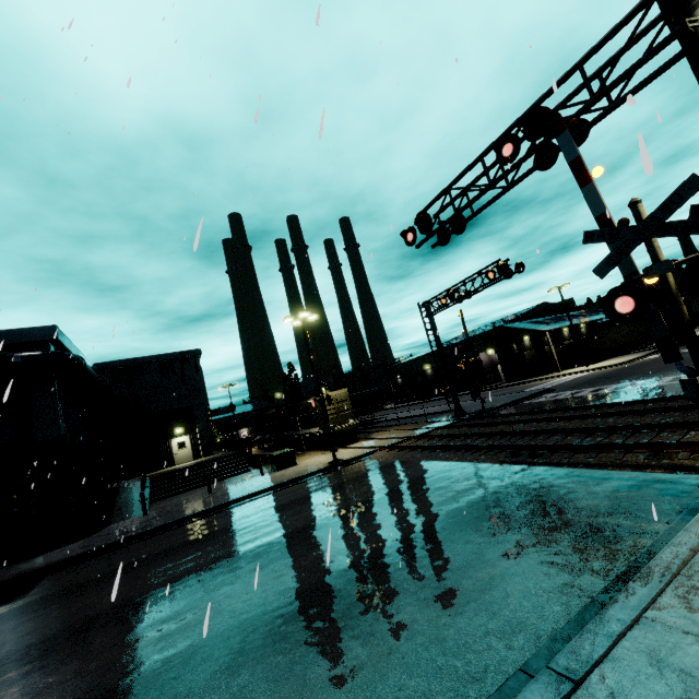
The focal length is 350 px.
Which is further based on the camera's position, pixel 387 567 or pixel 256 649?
pixel 387 567

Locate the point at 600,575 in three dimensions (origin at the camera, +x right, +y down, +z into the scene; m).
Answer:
(3.59, 3.23, 5.00)

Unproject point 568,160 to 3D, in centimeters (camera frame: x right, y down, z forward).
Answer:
(442, -382, 705)

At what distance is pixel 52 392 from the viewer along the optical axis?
1781cm

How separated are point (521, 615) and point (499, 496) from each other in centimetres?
461

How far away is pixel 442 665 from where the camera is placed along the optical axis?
13.6ft

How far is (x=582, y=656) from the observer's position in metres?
3.44

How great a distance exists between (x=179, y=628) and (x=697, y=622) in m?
7.78

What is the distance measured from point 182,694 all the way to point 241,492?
13.7 meters

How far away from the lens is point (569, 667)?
3.36 metres

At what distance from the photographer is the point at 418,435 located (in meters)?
21.8

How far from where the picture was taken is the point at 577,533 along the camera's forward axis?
6.25m

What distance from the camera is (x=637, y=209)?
6176mm

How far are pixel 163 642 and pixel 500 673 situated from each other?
19.0 ft

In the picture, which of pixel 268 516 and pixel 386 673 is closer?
pixel 386 673

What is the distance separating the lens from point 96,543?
48.3 feet

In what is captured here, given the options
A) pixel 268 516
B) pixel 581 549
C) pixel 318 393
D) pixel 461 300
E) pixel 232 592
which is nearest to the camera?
pixel 581 549

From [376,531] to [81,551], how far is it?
13.1 metres

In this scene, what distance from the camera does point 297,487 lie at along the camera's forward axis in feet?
54.7

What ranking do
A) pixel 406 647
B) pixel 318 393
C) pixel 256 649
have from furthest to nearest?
pixel 318 393
pixel 256 649
pixel 406 647

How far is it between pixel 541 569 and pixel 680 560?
1.77m

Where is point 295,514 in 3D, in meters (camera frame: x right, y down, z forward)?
(-1.88, 5.75, 12.14)
